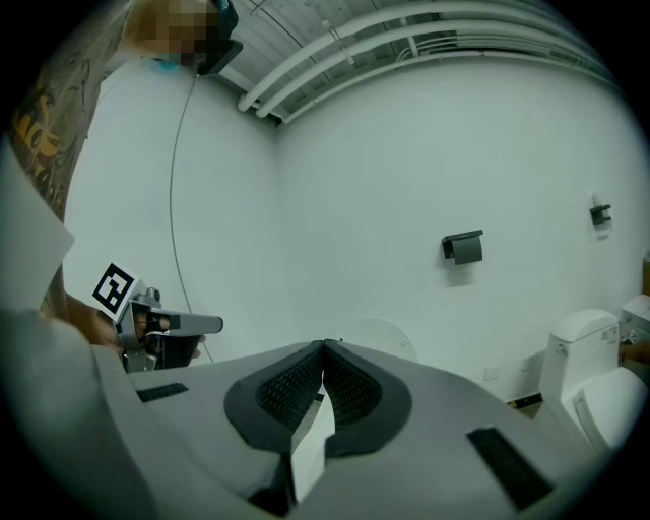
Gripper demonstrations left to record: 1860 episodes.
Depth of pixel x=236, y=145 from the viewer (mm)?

938 millimeters

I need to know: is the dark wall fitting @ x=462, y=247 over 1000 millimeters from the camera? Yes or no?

No

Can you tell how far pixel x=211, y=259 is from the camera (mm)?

723 millimeters

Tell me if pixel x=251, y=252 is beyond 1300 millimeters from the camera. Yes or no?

No

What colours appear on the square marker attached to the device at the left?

Black and white

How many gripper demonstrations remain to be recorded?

There are 1860 episodes left to record.

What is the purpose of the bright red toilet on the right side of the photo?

The toilet on the right is white, not bright red, and it is used for sanitation.

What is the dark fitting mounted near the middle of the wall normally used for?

Holding toilet paper

